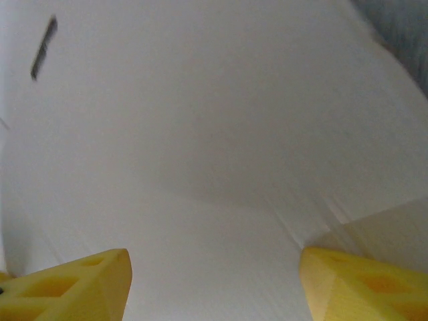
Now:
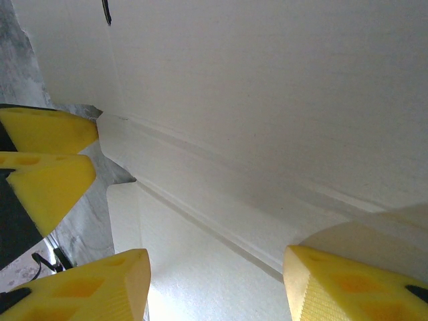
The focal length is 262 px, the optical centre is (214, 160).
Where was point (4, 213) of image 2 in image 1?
out of view
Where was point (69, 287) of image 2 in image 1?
on the gripper
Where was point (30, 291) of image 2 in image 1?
on the gripper
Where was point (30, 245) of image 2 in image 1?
moved
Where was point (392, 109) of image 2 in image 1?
[217, 265]
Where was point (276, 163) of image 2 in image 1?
[166, 281]
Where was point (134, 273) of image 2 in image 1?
on the gripper
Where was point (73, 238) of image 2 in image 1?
out of view
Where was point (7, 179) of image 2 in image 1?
out of view
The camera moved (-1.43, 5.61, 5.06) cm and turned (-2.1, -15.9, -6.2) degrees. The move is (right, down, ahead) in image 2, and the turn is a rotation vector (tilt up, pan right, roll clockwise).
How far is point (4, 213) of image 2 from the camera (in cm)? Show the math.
Match in image 1: out of view, so can't triangulate
Estimated depth: about 11.1 cm
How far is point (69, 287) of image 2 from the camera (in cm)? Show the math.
Match in image 1: it moves with the camera, so can't triangulate
Estimated depth: about 7.0 cm
